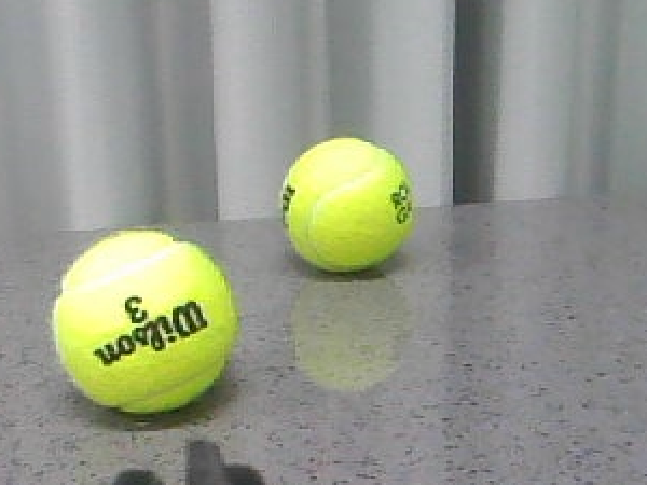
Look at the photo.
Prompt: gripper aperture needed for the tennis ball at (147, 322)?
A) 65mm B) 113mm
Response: A)

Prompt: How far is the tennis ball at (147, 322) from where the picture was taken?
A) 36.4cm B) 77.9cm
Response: A)

